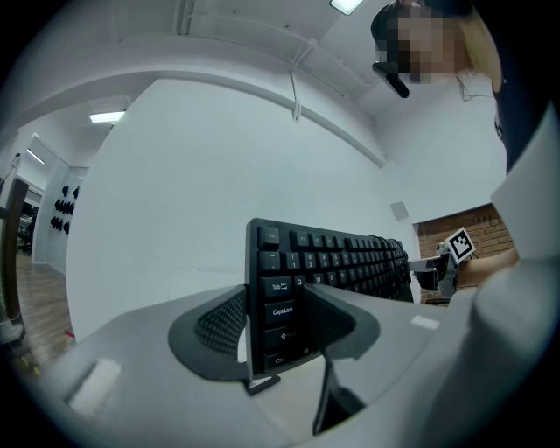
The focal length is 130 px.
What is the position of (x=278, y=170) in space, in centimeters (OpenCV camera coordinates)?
(0.1, -26.2, 63.8)

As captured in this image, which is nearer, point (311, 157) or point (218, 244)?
point (218, 244)

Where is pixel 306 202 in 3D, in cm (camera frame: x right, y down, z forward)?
(14.5, -10.2, 66.8)

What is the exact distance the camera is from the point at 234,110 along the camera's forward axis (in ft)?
1.98

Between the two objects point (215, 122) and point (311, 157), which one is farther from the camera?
point (311, 157)

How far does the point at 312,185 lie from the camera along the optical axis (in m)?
0.71

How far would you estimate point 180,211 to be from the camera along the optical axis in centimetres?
42.1

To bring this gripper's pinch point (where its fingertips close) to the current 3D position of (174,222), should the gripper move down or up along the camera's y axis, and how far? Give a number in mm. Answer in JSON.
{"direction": "up", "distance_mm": 52}

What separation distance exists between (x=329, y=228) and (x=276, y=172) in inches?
16.17

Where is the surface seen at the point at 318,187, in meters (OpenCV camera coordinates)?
(0.227, -0.199, 0.728)

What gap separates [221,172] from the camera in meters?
0.51

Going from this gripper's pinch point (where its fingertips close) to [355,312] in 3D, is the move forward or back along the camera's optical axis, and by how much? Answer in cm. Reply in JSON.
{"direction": "back", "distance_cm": 4.9}

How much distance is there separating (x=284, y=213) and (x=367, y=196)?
2.666 ft

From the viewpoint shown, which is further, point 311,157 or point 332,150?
point 332,150

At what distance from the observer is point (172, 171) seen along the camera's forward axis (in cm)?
42.7

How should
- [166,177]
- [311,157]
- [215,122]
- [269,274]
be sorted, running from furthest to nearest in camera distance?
1. [311,157]
2. [215,122]
3. [166,177]
4. [269,274]

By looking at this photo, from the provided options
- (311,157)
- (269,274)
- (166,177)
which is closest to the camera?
(269,274)

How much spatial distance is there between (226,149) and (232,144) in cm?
4.2

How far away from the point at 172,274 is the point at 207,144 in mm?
553

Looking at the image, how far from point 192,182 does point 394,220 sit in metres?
1.73

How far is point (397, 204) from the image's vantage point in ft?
3.65

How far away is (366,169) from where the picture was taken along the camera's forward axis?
3.559 feet

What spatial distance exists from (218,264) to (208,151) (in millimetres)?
479

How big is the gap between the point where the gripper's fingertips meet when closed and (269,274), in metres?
0.02

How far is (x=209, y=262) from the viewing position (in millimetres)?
432

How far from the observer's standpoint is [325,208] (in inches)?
28.12

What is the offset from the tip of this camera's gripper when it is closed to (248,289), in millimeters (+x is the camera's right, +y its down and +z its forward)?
(-33, 2, -9)
